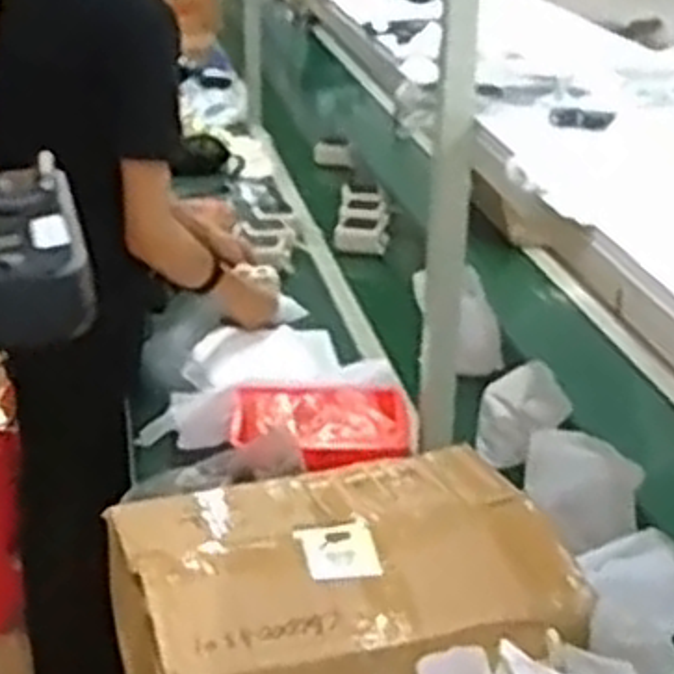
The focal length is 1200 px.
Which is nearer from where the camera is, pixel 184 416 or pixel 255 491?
pixel 255 491

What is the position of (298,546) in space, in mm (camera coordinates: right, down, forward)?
(-38, 206, 1173)

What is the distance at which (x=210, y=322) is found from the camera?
212.3cm

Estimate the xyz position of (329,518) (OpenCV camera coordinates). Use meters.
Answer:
(-0.008, 0.190, 1.246)

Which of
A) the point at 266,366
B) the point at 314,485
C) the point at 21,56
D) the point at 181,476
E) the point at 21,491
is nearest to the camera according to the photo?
the point at 314,485

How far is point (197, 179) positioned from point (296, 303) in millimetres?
846

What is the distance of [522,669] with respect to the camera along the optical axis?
1.077 meters

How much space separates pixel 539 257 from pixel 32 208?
1989mm

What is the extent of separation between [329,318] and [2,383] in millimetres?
682

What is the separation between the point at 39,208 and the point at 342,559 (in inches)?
30.39

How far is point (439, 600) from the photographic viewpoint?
1125 mm

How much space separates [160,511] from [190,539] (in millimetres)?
67

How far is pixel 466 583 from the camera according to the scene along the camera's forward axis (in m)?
1.141

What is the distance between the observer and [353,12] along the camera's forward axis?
231.1cm

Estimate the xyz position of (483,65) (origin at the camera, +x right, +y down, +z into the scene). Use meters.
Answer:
(0.181, -0.333, 1.497)

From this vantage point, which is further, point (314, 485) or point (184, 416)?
point (184, 416)

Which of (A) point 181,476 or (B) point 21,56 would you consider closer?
(A) point 181,476

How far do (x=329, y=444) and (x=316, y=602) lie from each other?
45.5cm

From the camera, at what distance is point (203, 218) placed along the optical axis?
7.388 ft

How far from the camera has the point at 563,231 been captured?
1147 mm

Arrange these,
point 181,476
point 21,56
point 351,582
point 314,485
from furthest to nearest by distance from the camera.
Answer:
point 21,56
point 181,476
point 314,485
point 351,582

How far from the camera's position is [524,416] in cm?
159.6

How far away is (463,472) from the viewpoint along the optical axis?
132.8cm
